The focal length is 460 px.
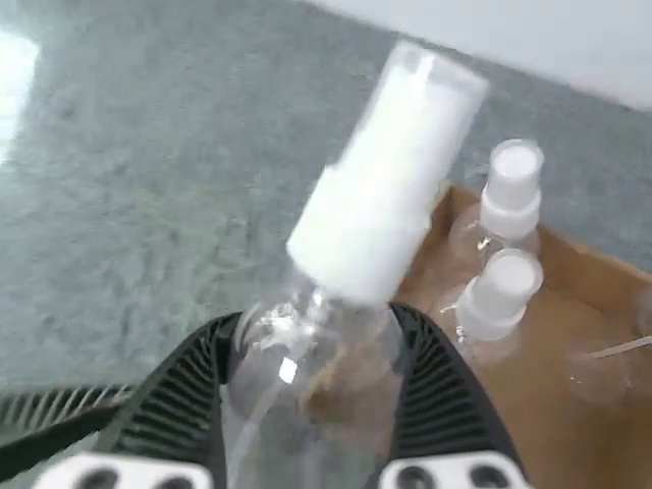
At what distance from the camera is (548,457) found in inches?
11.84

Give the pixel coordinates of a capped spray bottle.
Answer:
(315, 393)

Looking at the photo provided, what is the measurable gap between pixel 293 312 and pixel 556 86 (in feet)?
1.531

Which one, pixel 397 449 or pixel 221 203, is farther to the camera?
pixel 221 203

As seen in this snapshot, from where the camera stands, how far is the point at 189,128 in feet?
1.409

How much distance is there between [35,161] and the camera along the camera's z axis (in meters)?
0.422

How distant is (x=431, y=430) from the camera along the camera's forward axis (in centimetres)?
9.0

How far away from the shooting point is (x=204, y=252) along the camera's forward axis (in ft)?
1.179

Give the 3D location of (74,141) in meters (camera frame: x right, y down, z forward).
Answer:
(-0.243, -0.097, 0.431)

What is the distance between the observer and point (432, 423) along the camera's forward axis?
0.300 feet

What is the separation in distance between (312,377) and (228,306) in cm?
22.8

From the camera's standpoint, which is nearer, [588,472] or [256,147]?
[588,472]

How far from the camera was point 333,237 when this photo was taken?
106 mm

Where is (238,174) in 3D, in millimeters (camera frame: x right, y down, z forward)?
(-83, -62, 399)

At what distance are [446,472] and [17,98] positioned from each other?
54.7 centimetres

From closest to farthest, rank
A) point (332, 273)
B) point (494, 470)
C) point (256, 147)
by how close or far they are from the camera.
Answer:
point (494, 470)
point (332, 273)
point (256, 147)

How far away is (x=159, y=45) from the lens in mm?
491

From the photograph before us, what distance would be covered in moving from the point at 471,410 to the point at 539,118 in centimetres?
44.6
